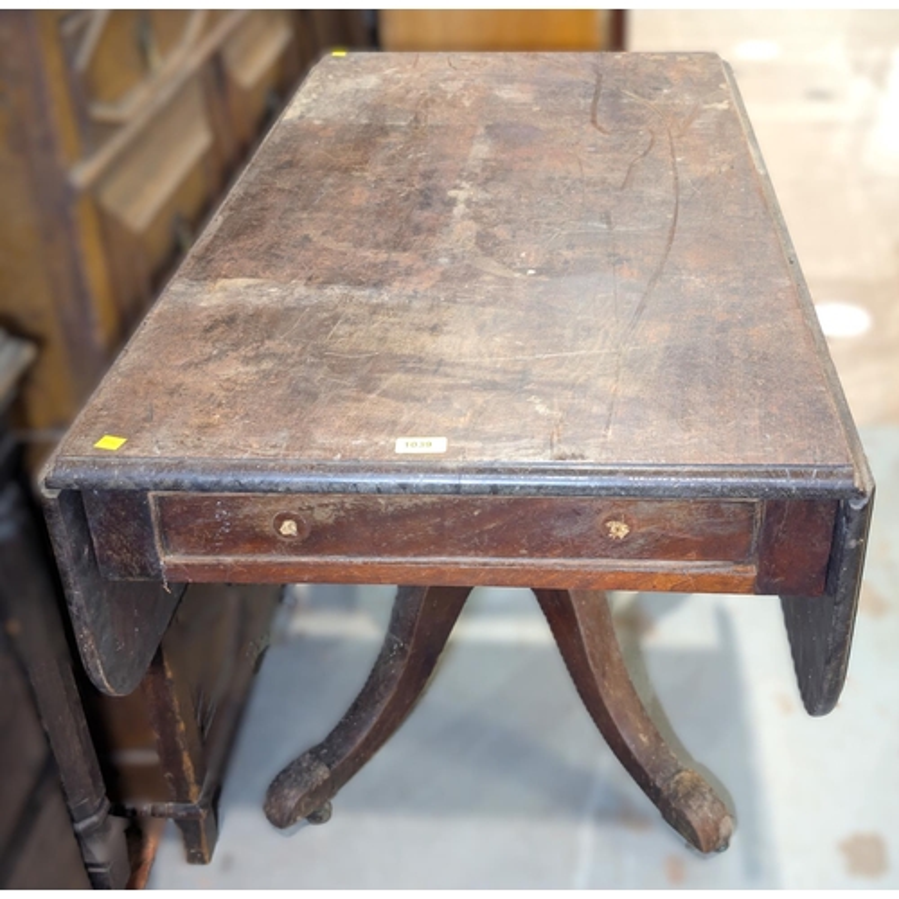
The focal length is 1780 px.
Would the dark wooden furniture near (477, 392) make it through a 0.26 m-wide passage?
No.

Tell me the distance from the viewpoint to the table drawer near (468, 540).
About 1.28 m from the camera.

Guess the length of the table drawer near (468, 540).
Somewhere around 0.53 m.

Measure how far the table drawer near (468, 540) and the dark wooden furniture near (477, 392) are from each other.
Around 0.11 m, point to point.

